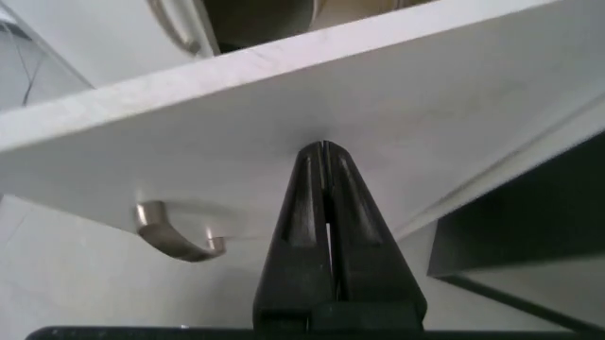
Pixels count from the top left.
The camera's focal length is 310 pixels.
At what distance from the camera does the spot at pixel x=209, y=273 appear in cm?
87.9
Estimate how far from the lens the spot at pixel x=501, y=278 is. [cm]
57.6
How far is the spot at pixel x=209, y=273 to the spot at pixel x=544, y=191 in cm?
80.0
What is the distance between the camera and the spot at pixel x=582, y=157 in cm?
41.2
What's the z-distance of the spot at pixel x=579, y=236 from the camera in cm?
37.6
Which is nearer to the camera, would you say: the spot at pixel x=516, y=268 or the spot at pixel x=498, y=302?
spot at pixel x=516, y=268
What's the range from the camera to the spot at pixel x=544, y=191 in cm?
46.3
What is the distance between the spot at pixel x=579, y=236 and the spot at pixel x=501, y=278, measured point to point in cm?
23.7
